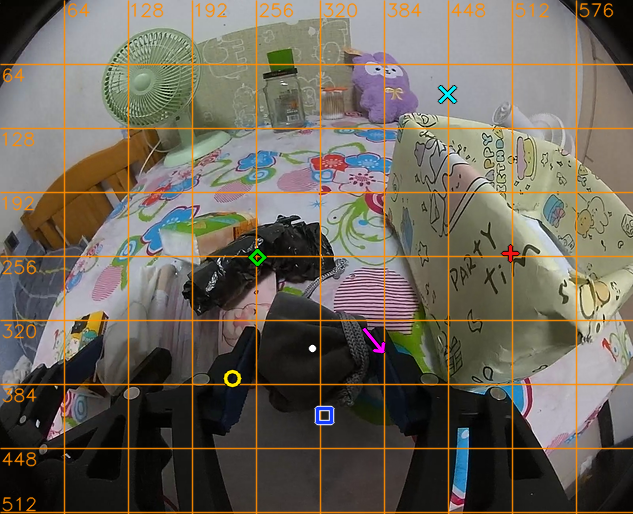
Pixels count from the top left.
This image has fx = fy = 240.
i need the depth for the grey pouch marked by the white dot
101mm.
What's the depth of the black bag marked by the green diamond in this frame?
145mm.
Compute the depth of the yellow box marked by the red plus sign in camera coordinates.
55mm.
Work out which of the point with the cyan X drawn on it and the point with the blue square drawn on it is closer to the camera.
The point with the blue square drawn on it.
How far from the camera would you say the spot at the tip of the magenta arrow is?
93mm.
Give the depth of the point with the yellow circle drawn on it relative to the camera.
76mm.
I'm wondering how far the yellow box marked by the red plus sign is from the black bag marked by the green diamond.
129mm.
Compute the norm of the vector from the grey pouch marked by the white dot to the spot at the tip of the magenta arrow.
30mm.
